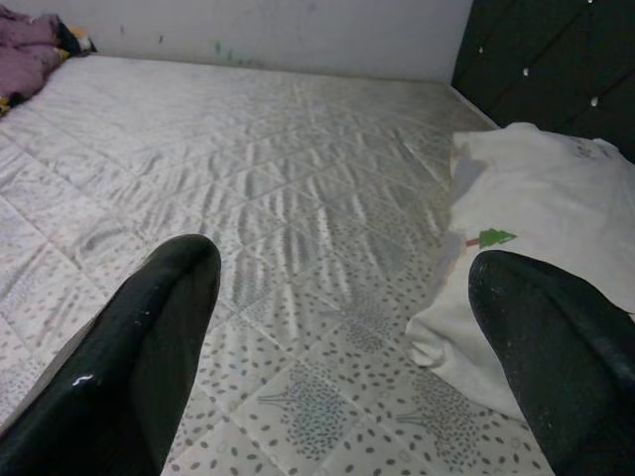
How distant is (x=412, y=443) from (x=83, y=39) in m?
1.496

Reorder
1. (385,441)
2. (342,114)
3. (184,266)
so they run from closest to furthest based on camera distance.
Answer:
(184,266) → (385,441) → (342,114)

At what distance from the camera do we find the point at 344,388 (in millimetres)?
451

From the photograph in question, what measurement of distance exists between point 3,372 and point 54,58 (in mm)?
1097

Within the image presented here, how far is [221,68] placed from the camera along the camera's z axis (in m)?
1.350

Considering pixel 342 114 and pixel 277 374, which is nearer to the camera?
pixel 277 374

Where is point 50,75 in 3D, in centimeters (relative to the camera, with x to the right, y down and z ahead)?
(-76.5, -45.4, 113.1)

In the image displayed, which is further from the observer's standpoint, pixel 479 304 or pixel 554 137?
pixel 554 137

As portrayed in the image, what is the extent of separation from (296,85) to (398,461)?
1.159 meters

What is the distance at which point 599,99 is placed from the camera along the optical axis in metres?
0.850

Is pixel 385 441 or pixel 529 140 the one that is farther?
pixel 529 140

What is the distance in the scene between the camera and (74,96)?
1.037 meters

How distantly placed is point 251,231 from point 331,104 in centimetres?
68.1

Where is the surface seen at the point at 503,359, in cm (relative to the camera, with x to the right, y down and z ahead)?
(4.0, 2.7, 9.0)

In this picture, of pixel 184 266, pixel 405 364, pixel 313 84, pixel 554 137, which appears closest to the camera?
pixel 184 266

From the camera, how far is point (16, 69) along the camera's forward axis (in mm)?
1043

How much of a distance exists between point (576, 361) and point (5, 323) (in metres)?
0.579

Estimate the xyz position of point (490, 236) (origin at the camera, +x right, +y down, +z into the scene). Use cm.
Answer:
(21.3, -0.1, 51.0)

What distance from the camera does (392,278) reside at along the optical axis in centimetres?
61.1

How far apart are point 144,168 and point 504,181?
25.44 inches

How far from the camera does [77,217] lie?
642 millimetres

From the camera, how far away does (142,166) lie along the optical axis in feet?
2.595

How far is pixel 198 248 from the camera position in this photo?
93 millimetres
